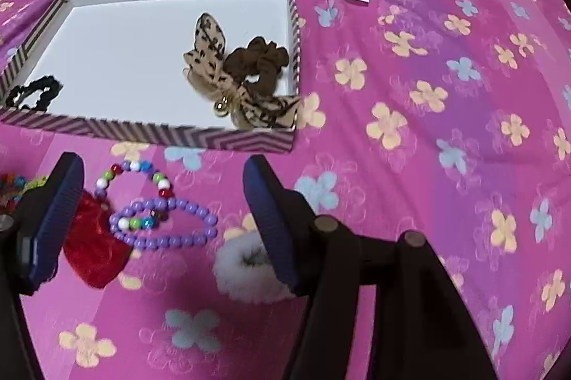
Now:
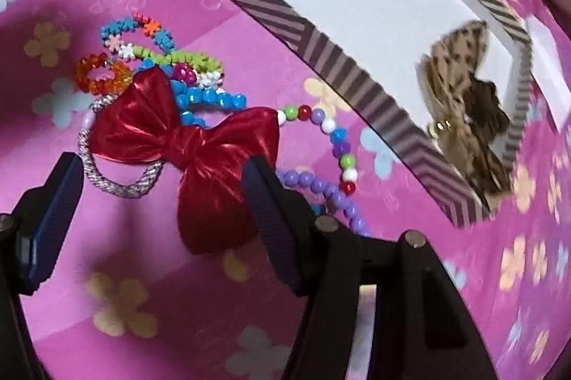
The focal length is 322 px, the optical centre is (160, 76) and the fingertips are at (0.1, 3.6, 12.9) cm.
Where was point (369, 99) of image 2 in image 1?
[156, 132]
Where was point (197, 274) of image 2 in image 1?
[113, 298]
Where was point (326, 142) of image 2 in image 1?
[142, 176]
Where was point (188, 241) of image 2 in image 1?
[91, 282]
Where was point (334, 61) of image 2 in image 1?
[119, 127]
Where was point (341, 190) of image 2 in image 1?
[162, 197]
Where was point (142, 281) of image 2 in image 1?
[86, 322]
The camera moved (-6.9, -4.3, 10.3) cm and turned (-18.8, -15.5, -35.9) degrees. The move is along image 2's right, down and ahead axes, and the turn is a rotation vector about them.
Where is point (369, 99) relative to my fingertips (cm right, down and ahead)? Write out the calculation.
Match in image 1: (156, 132)
Lens distortion: too large to triangulate
Depth by eye ≈ 16.5 cm
Right of the camera ≈ 12.7 cm
Down from the camera ≈ 1.4 cm
Offset = (right, down, depth) − fingertips = (12.7, 1.4, 16.5) − (0.1, 3.6, 12.9) = (12.6, -2.2, 3.6) cm
If I closed now, would that point be between the fingertips? no
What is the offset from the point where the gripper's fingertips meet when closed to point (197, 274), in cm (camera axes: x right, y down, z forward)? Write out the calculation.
Match in image 1: (113, 298)
Lens distortion: large, but it mostly cancels out here
Corrected for the turn = (113, 298) rotated by (18.8, 15.5, 35.9) degrees = (124, 135)
Shift in y = 135 − 274 = -139 px
Pixels from centre = 135 − 76 = 59 px
Depth = (focal length × move down − pixels from centre × move ahead) ÷ shift = (322 × (-4.3) − 59 × 10.3) ÷ (-139) = (-1384.6 − 607.7) ÷ (-139) = -1992.3 ÷ (-139) = 14.3 cm
Right of the camera ≈ 1.9 cm
Down from the camera ≈ 10.3 cm
Offset = (right, down, depth) − fingertips = (1.9, 10.3, 14.3) − (0.1, 3.6, 12.9) = (1.8, 6.7, 1.4) cm
If I closed now, would that point be between the fingertips? no
